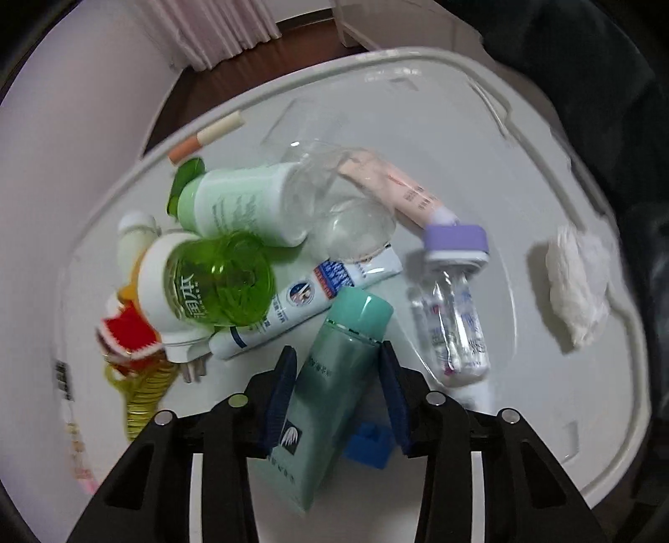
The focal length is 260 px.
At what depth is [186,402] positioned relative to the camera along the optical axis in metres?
0.136

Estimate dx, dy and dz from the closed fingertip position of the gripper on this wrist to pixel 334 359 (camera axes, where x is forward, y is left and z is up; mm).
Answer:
(-26, 2, 8)

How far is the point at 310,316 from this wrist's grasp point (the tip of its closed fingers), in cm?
2.7

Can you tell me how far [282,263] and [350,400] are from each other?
0.271 ft

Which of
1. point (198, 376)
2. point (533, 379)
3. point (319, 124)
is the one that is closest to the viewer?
point (533, 379)

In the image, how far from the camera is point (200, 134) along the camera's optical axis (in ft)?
0.582

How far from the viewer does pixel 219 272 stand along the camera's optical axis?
9.9 cm

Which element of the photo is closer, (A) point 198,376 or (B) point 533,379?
(B) point 533,379

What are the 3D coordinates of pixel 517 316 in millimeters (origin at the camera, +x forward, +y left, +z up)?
(108, -92, -14)

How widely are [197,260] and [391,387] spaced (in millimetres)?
95

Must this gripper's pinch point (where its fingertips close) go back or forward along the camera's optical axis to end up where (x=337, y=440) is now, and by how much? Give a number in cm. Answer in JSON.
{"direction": "back", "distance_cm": 3.0}

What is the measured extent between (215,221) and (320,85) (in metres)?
0.169

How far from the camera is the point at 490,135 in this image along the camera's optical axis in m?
0.135

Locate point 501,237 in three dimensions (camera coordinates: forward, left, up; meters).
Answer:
(0.119, -0.091, 0.029)

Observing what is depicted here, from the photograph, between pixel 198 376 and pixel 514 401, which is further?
pixel 198 376

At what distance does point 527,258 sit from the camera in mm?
113

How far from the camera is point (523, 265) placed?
4.45 inches

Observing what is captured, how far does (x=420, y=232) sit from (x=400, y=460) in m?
0.119

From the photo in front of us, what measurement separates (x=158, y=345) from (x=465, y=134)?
23.5 centimetres

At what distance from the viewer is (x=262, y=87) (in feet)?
0.605

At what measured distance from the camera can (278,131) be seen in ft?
0.560

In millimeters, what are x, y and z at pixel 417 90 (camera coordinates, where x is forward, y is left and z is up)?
(156, -65, 164)

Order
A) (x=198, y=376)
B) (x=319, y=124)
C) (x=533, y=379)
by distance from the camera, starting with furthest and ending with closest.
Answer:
1. (x=319, y=124)
2. (x=198, y=376)
3. (x=533, y=379)

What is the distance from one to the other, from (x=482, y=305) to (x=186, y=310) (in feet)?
0.467

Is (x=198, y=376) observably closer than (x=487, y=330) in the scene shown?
No

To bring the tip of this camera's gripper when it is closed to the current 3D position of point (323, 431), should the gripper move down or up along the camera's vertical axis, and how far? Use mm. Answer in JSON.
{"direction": "down", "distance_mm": 23}

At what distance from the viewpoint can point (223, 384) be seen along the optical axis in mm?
134
